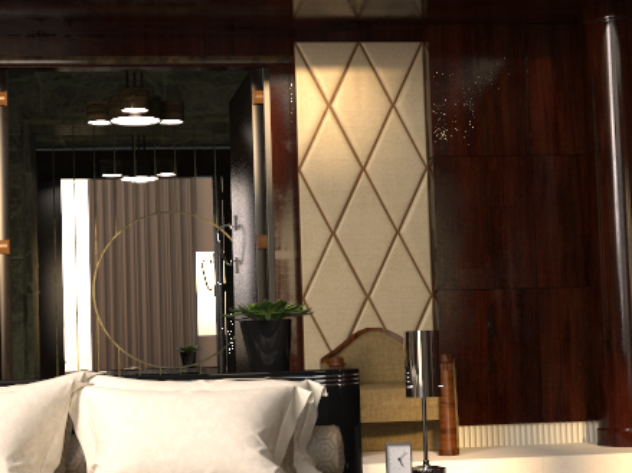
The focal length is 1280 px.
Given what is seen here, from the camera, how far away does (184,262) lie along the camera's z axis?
761 cm

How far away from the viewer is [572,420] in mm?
5752

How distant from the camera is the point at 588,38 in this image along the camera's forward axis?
5653 millimetres

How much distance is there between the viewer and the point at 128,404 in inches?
109

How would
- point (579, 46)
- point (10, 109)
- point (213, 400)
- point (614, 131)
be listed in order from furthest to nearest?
point (10, 109) → point (579, 46) → point (614, 131) → point (213, 400)

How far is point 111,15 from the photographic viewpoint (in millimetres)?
5534

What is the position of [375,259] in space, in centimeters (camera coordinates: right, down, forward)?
(27, 11, 580)

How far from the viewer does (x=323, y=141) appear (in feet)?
19.1

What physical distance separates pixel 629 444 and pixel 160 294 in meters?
3.18

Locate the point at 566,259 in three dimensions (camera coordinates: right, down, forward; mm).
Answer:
(1143, 106, 5829)

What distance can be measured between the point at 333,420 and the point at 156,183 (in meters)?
4.35

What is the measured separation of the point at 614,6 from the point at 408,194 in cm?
122

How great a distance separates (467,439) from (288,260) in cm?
115

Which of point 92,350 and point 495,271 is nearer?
point 495,271

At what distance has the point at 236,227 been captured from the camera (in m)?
6.52

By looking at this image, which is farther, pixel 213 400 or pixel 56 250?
pixel 56 250

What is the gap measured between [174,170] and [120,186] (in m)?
0.34

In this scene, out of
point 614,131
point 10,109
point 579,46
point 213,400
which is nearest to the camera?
point 213,400

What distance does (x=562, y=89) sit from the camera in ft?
19.4

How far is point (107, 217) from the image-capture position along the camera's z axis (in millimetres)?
7583

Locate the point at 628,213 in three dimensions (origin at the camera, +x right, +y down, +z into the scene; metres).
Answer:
(1.34, -0.10, 5.49)

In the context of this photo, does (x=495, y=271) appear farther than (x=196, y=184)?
No

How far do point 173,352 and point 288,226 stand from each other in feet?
6.36
